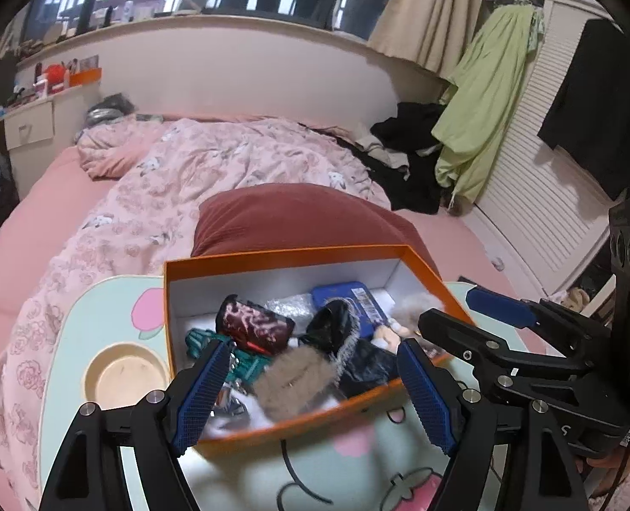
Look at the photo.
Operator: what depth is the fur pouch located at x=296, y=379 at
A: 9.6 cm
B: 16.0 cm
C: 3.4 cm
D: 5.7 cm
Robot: B: 16.0 cm
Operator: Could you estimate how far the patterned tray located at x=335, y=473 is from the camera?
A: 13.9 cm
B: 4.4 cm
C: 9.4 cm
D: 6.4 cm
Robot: A: 13.9 cm
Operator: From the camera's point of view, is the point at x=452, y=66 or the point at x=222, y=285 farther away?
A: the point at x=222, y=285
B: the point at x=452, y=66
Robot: B: the point at x=452, y=66
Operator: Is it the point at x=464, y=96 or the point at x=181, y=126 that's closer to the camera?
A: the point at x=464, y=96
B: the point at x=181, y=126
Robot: B: the point at x=181, y=126
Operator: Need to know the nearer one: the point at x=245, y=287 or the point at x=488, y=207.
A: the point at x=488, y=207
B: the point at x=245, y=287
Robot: B: the point at x=245, y=287
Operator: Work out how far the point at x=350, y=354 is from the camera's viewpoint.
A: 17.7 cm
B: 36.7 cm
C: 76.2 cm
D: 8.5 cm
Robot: A: 17.7 cm
